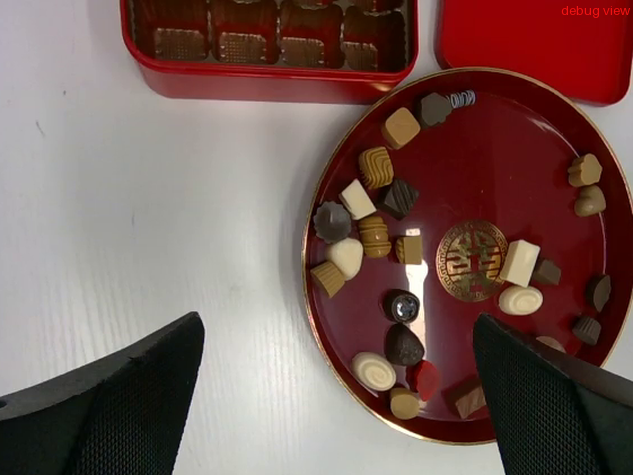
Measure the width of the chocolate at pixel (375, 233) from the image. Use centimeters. 2
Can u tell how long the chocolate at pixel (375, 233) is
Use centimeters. 3
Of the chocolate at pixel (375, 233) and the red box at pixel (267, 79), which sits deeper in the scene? chocolate
